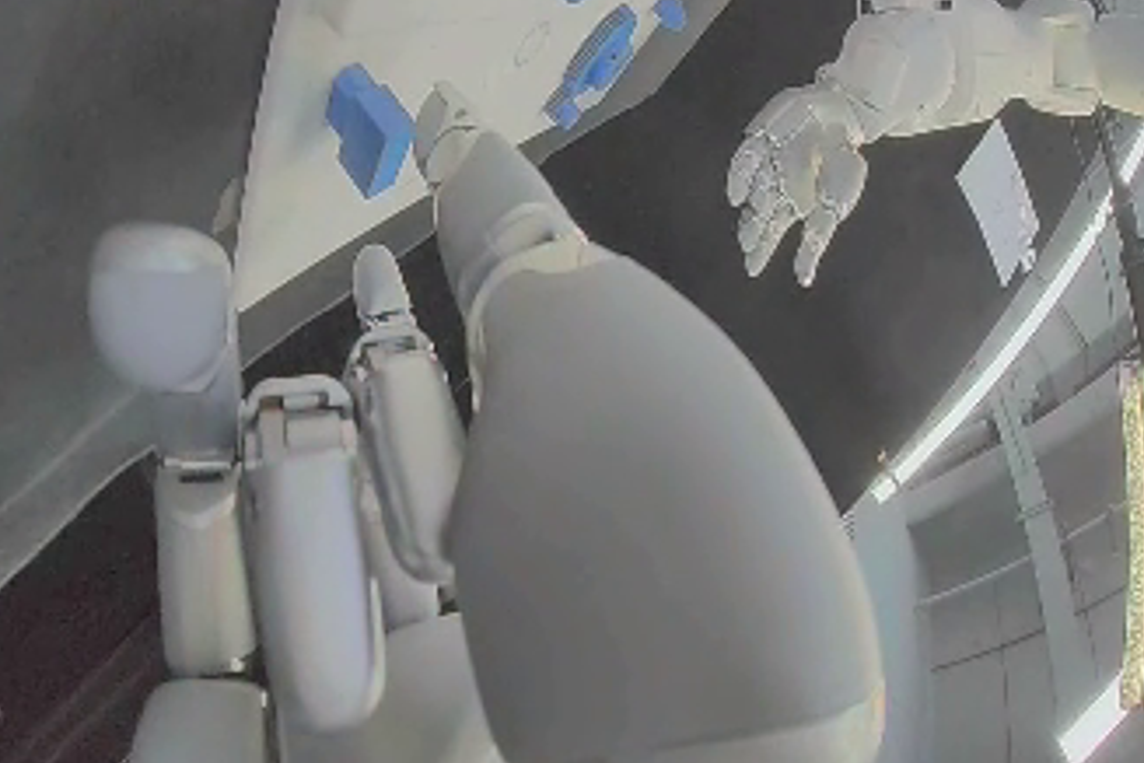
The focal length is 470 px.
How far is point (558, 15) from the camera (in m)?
0.208
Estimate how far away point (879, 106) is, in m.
0.295
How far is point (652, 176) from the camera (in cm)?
103.3
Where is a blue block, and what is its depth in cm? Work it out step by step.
Location: (376, 127)
Opposite edges: (340, 147), (399, 103)
Span in pixels = sqrt((399 - 340)^2 + (147 - 103)^2) = 74 px
Actual span: about 1.9 cm
Distance from the camera = focal length * actual span / span in pixels = 470 * 1.9 / 74 = 12.1 cm
